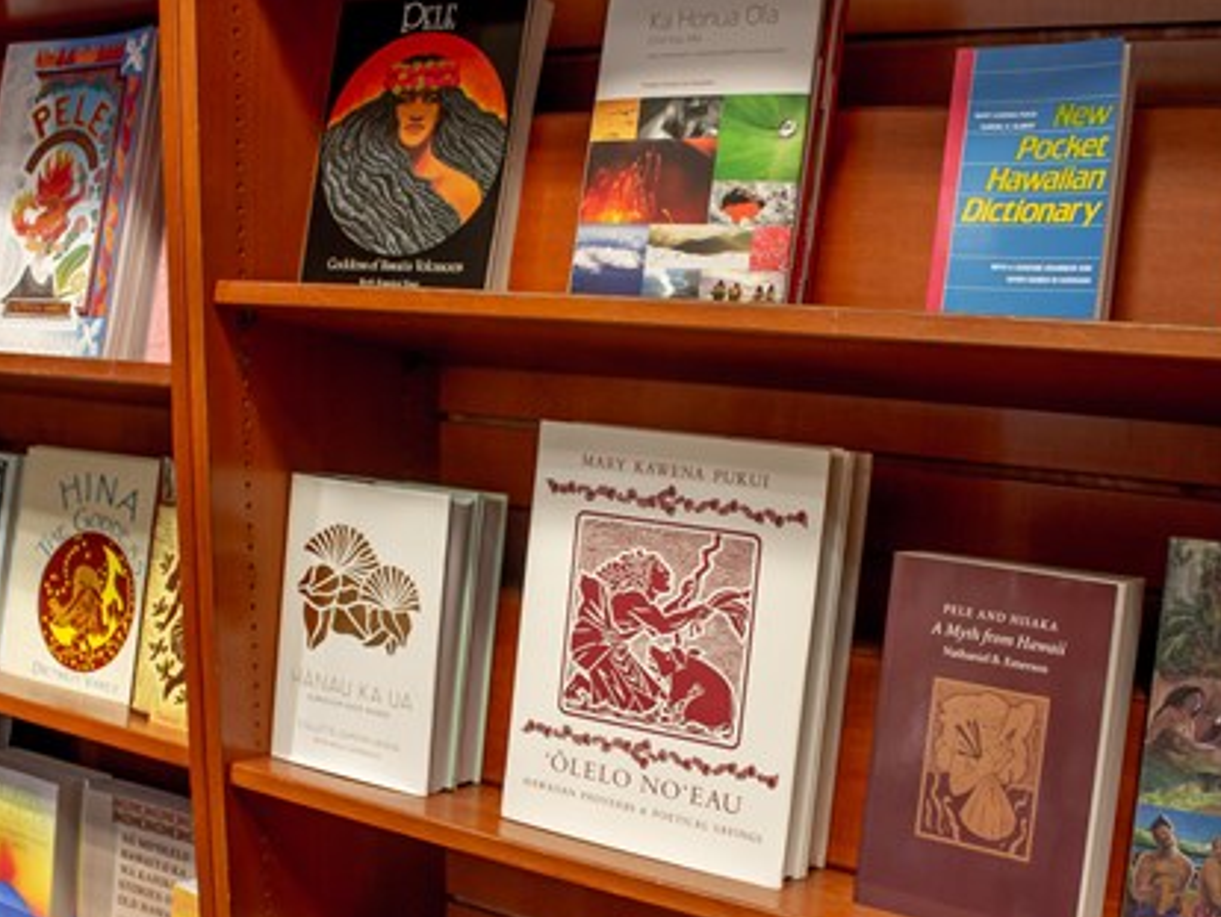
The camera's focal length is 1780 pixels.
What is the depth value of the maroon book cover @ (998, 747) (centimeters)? 102.8 centimeters
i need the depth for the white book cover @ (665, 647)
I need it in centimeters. 112.0 centimeters
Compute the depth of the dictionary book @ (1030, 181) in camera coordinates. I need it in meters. 1.045 meters
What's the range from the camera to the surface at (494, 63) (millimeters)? 1216 millimeters
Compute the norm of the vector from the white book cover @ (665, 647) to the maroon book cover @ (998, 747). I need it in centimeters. 21.6 centimeters
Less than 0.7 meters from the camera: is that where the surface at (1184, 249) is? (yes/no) no
